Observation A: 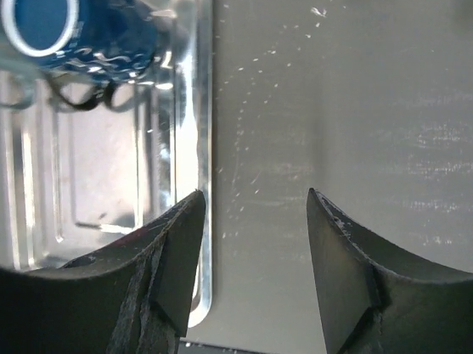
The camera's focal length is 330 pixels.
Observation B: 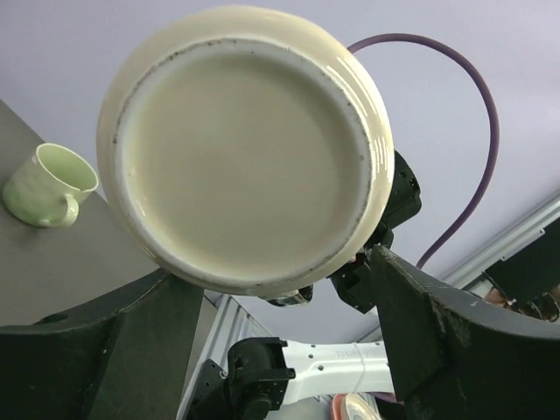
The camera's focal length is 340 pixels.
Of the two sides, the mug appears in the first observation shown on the left.
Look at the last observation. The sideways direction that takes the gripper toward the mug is left.
